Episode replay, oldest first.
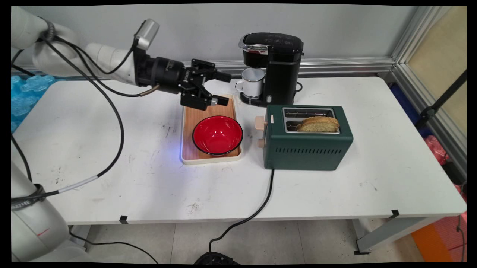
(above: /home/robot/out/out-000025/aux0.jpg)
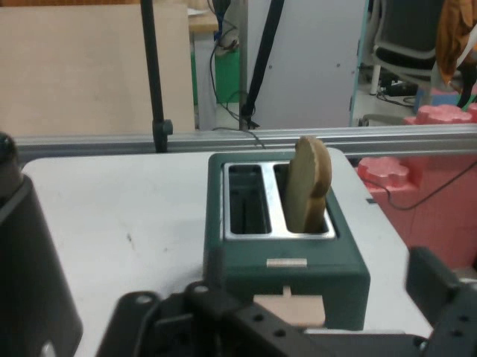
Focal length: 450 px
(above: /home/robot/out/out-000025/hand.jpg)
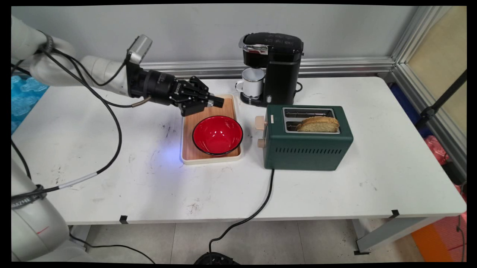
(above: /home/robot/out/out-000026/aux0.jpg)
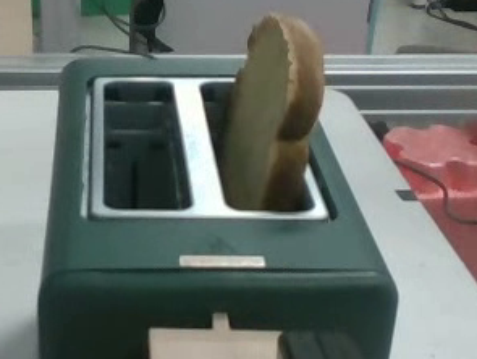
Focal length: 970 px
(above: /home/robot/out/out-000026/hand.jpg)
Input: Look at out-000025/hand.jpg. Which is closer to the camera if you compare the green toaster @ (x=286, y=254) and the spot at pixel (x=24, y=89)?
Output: The green toaster @ (x=286, y=254)
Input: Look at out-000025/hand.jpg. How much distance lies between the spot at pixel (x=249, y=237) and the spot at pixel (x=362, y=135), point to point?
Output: About 0.794 m
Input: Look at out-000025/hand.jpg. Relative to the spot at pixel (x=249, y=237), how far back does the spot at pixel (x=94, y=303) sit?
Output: About 0.160 m
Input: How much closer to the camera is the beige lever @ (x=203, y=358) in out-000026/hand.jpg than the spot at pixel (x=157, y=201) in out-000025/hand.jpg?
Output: 0.406 m
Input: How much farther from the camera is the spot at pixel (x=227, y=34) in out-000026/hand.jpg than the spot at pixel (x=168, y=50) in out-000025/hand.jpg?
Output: 0.234 m
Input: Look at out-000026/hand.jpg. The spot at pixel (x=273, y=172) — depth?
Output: About 0.409 m
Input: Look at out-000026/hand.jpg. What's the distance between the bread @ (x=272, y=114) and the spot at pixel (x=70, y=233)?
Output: About 0.107 m
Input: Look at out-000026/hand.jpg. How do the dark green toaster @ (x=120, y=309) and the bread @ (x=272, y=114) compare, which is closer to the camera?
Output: The dark green toaster
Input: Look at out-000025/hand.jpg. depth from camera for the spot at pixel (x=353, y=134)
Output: About 1.097 m
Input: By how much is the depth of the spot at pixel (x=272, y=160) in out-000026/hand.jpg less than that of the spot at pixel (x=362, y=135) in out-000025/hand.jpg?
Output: 0.685 m
